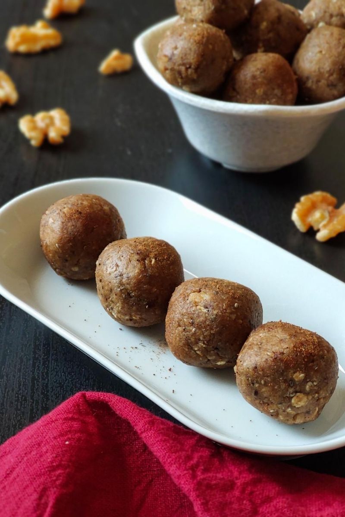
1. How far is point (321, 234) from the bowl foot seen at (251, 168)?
The 3D distance between point (321, 234) and the bowl foot seen at (251, 168) comes to 2.1 inches.
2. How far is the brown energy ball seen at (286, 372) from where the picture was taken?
The photo places the brown energy ball seen at (286, 372) at a depth of 11.9 inches.
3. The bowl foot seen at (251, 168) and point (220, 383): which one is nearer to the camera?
The bowl foot seen at (251, 168) and point (220, 383) differ in depth, and the closer of them is point (220, 383).
